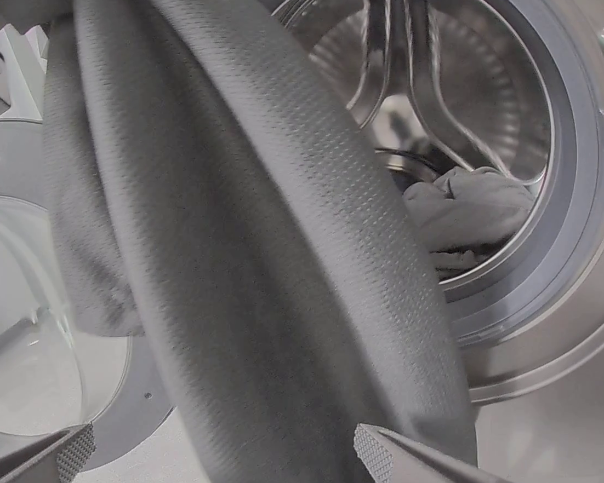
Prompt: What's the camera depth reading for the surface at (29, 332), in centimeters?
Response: around 19 cm

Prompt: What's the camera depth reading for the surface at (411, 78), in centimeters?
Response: around 38 cm

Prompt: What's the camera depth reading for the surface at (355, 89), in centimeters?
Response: around 43 cm

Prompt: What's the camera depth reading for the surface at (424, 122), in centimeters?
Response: around 41 cm

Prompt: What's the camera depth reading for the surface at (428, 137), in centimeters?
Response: around 42 cm

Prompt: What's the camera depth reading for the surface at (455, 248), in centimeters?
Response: around 28 cm

